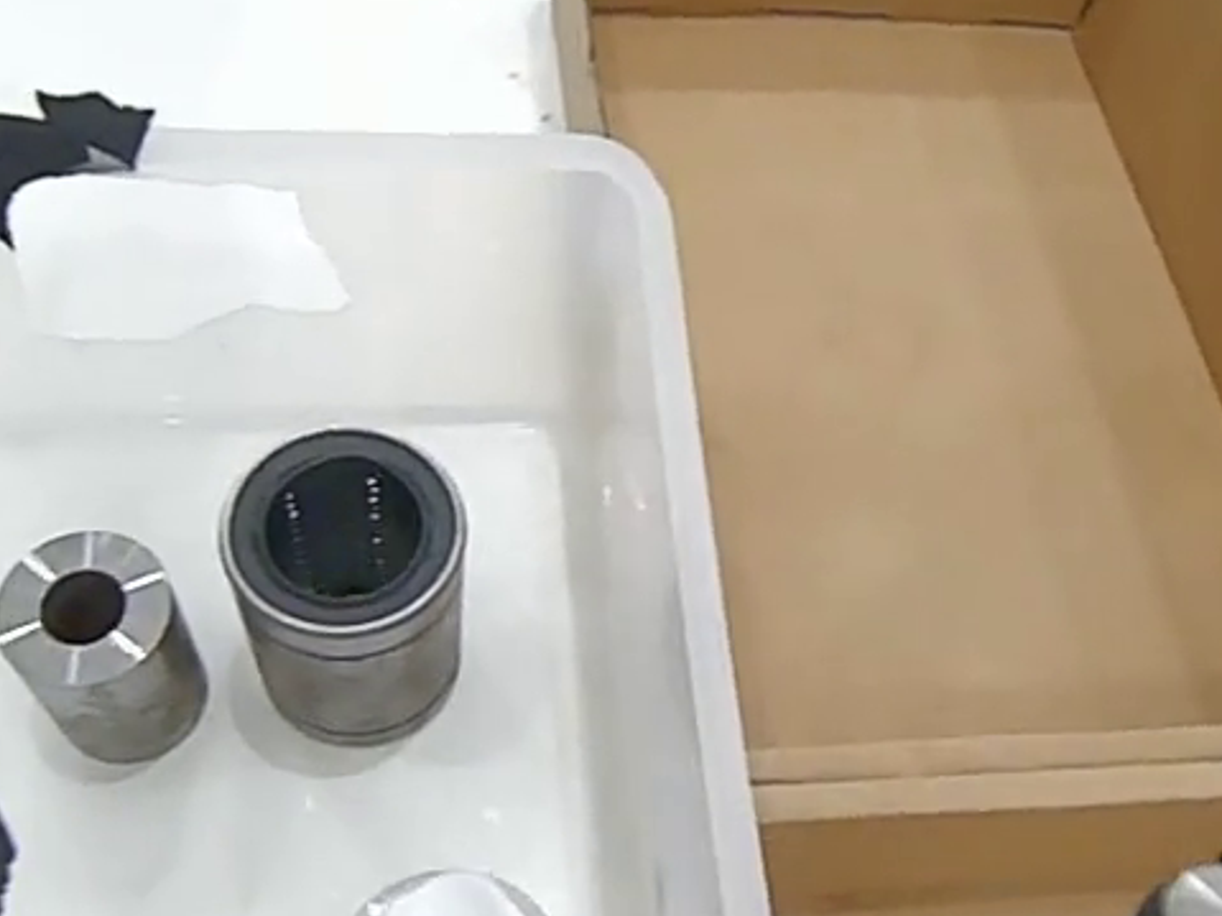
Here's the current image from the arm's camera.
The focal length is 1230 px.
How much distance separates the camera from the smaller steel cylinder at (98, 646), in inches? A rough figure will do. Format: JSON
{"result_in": 10}
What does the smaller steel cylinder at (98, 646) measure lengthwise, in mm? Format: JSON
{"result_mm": 59}
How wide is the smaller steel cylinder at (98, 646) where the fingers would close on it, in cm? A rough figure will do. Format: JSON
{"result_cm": 4}
